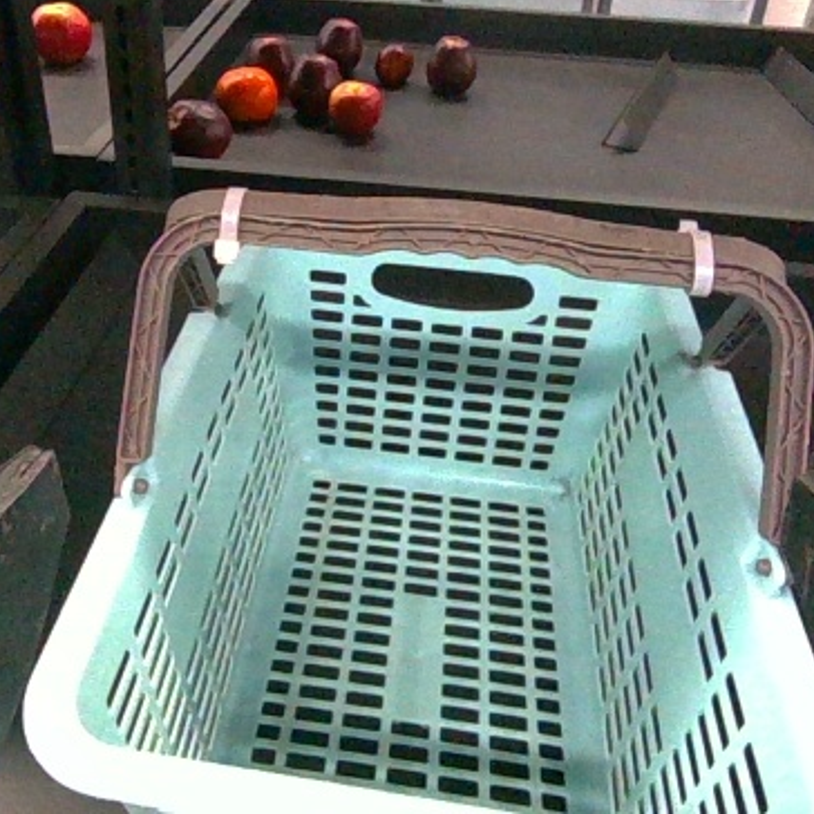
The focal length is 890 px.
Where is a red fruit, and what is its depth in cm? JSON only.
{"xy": [354, 103], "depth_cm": 121.7}
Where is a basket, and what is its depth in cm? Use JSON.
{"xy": [430, 555], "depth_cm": 60.4}
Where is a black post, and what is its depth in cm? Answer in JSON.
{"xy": [142, 86], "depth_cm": 83.4}
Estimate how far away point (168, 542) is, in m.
0.414
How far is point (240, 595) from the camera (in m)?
0.528
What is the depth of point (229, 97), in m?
1.232
